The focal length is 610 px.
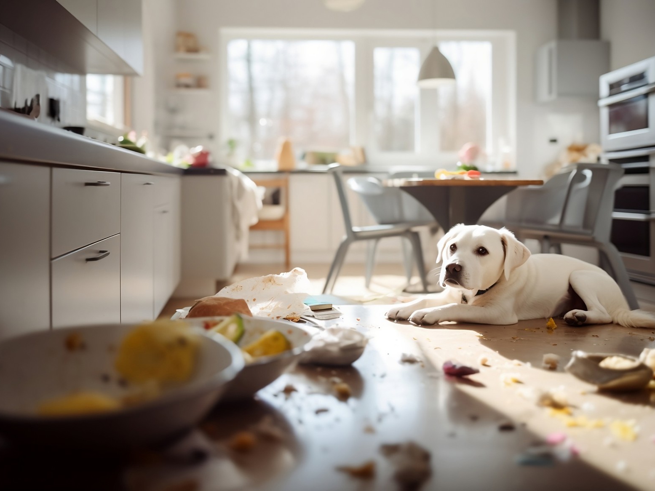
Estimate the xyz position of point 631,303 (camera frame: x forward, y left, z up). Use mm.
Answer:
(3277, -1623, -312)

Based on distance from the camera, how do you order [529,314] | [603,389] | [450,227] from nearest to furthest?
[603,389] → [529,314] → [450,227]

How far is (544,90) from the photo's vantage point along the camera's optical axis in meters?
6.79

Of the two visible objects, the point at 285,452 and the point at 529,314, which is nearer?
the point at 285,452

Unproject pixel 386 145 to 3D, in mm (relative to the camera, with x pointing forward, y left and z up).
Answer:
(7269, -707, 1193)

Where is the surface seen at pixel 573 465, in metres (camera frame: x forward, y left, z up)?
(0.51, -0.20, -0.18)

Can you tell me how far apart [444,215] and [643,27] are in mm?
3834

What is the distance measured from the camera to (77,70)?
3565 millimetres

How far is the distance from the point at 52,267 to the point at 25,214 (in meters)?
0.23

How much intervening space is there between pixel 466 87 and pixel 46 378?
7.27 meters

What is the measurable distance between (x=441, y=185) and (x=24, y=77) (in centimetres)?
215

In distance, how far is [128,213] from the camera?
2.32 m

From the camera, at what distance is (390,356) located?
879 mm

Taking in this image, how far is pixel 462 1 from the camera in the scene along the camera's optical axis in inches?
275

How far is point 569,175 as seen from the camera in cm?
410

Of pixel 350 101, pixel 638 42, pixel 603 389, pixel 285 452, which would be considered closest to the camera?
pixel 285 452

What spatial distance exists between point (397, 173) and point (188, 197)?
5.58 ft

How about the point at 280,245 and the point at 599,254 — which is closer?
the point at 599,254

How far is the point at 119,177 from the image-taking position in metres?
2.11

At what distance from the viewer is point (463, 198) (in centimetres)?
361

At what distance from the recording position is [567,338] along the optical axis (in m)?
1.05

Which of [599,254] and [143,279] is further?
[599,254]

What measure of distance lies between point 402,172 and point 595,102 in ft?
11.0
